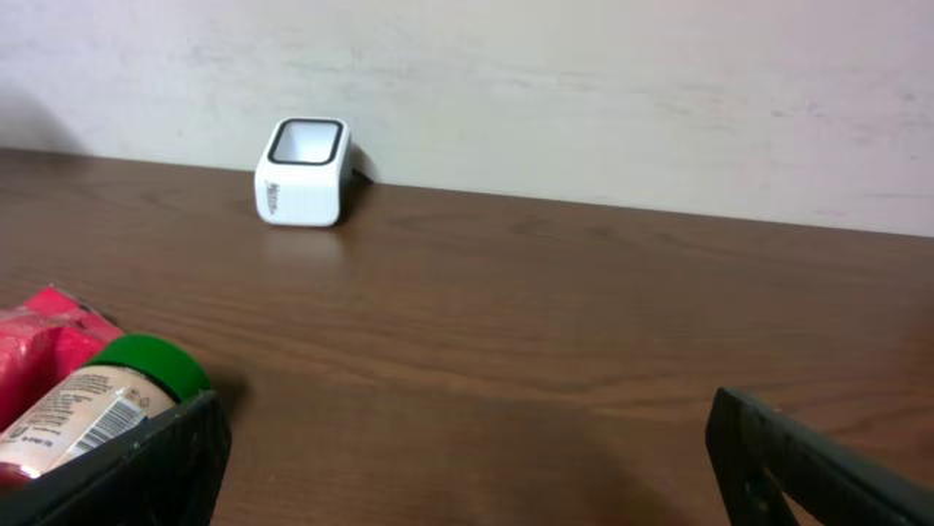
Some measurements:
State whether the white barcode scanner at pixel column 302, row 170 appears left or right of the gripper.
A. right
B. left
B
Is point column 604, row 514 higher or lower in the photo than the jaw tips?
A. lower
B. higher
A
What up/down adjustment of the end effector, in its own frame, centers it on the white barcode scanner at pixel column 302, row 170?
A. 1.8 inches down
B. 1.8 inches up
A
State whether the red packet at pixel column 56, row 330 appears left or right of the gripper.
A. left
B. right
A
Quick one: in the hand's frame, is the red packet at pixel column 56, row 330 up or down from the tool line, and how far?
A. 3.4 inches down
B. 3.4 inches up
A
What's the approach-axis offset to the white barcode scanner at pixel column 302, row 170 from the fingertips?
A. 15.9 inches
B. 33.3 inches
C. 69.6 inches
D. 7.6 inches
A
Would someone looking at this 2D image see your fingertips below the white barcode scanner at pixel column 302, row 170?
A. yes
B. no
A
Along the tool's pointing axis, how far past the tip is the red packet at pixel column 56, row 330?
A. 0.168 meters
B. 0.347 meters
A
